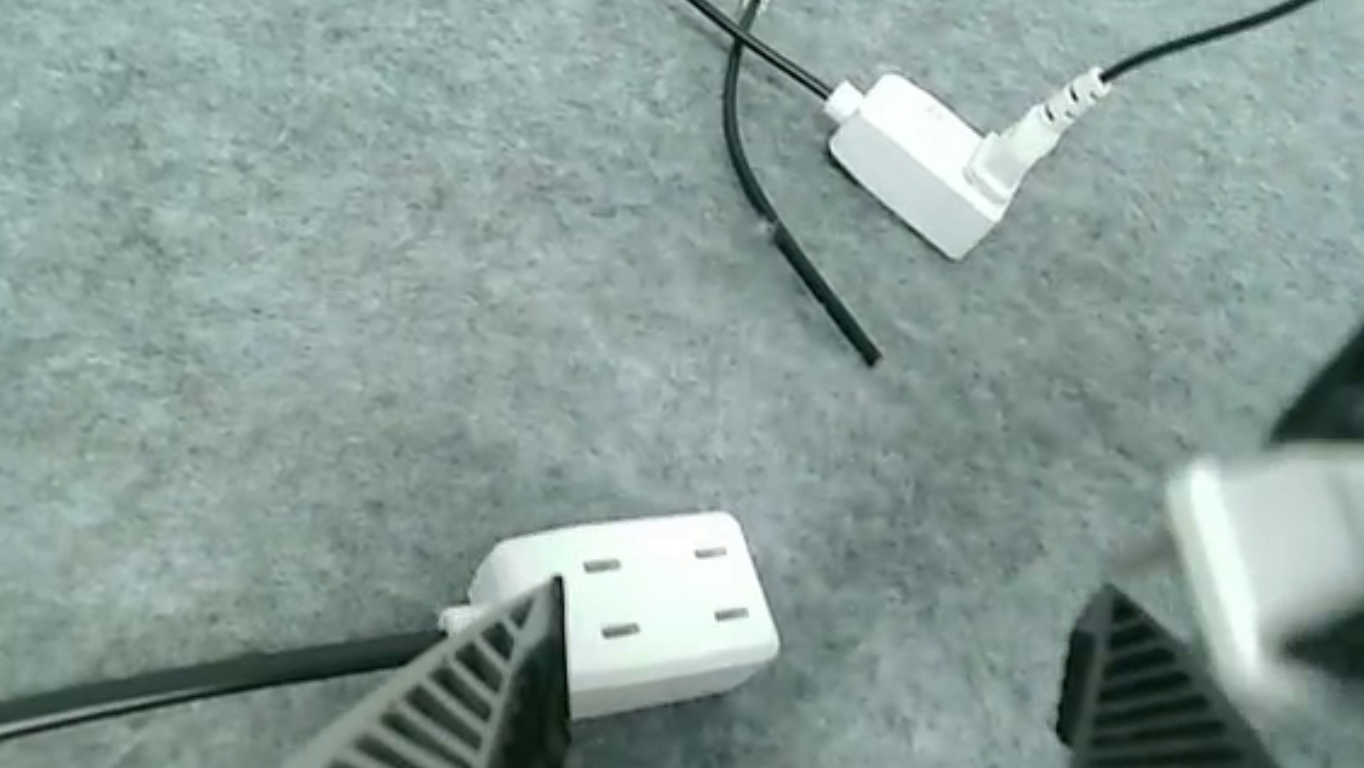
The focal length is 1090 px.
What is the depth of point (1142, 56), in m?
0.400
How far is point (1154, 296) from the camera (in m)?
0.328
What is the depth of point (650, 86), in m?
0.291
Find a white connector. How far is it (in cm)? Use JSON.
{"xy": [669, 623], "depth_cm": 18.5}
